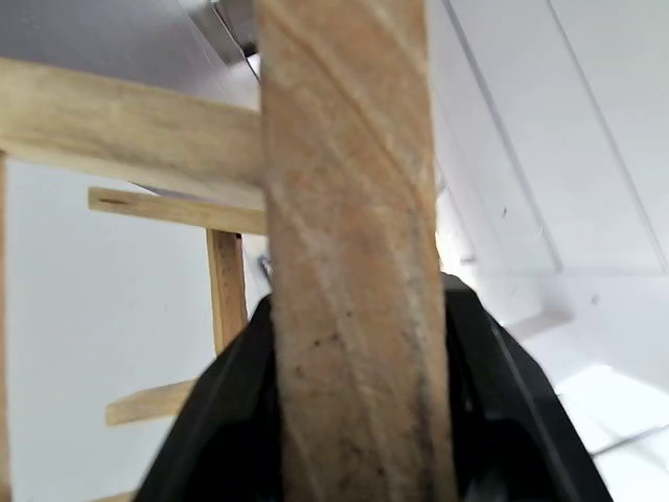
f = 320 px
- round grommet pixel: Not in view.
